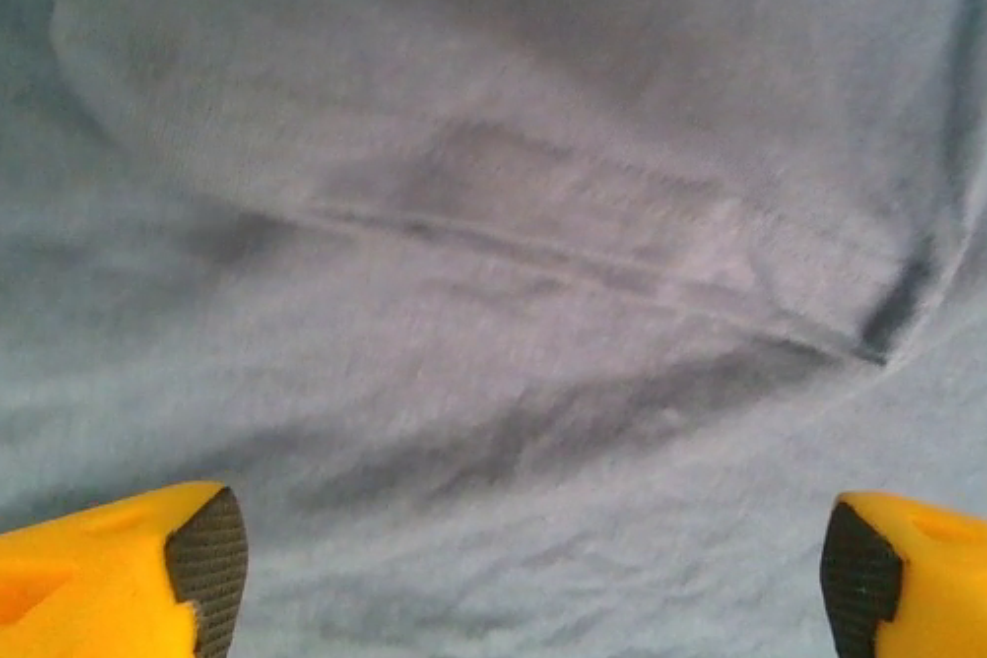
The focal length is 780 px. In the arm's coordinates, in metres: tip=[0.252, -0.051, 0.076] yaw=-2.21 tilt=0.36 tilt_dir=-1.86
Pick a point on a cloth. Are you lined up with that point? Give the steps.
Cloth: pixel (546, 176)
Going straight down, the gripper lands at: (420, 312)
Error right in the image: about 0.027 m
Error up in the image: about 0.026 m
Image right, in the arm's axes = (cos(yaw), sin(yaw)) = (cos(-2.21), sin(-2.21)) = (-0.597, -0.803)
Image up, in the arm's axes = (-sin(yaw), cos(yaw)) = (0.803, -0.597)
Move = error right * image right + error up * image up = 0.027 * (-0.597, -0.803) + 0.026 * (0.803, -0.597) = (0.005, -0.037) m
Target = tip + move = (0.252, -0.051) + (0.005, -0.037) = (0.257, -0.088) m
Length of the move = sqrt(0.005^2 + (-0.037)^2) = 0.037 m
Lined up (within 0.02 m)? 0.037 >= 0.02, so no
